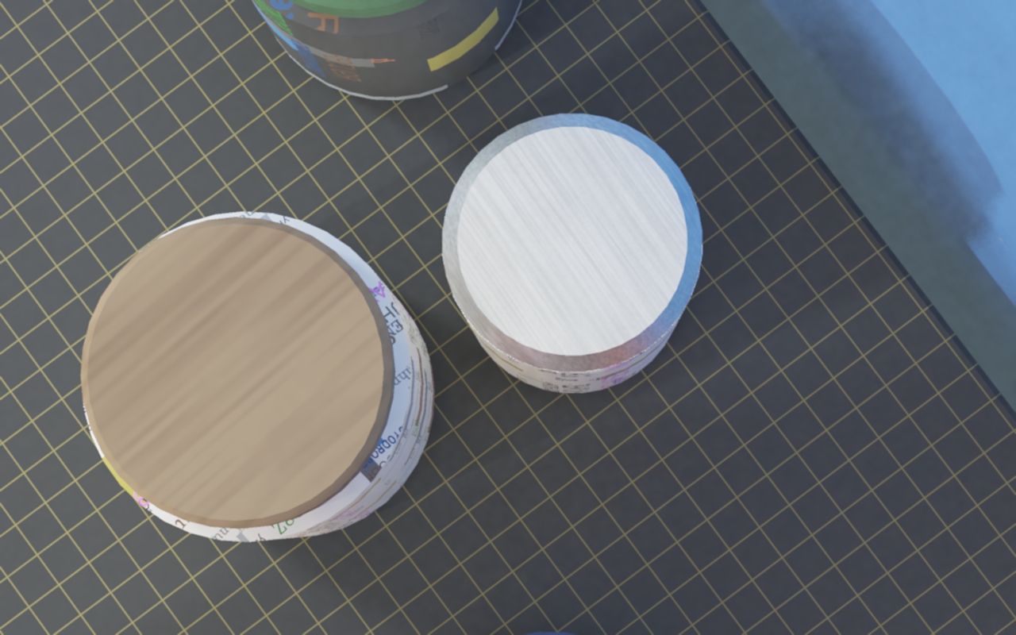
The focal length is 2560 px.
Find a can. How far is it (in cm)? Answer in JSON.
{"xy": [572, 251], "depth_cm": 64.5}
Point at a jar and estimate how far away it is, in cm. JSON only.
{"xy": [255, 380], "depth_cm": 63.1}
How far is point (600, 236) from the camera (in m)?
0.646
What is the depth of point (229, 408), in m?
0.631
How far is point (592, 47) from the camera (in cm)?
77.3
